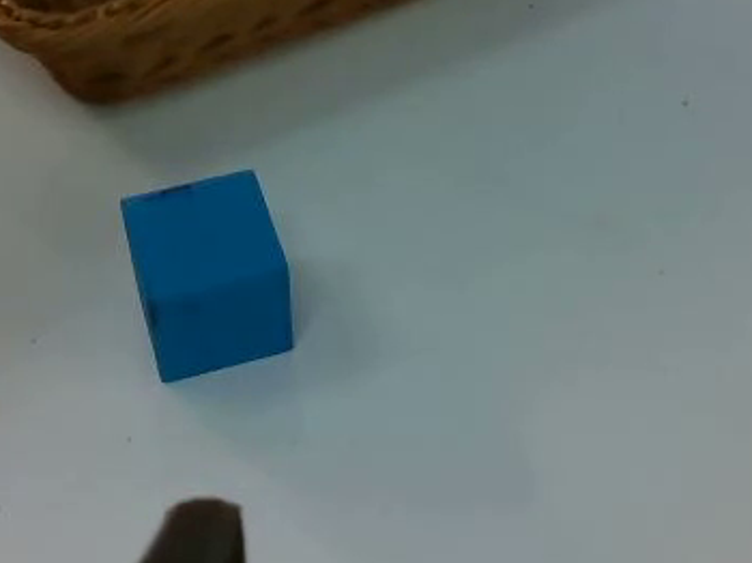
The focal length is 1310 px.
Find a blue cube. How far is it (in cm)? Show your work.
Location: (205, 246)
Edge pixels: (189, 182), (234, 364)
Apparent size = √((234 - 189)² + (364 - 182)²) = 187 px
Physical size ≈ 6.7 cm
Distance = focal length · physical size / apparent size = 1310 · 6.7 / 187 = 46.9 cm
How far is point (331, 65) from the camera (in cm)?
58.0
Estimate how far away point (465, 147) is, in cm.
54.4
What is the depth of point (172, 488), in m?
0.444
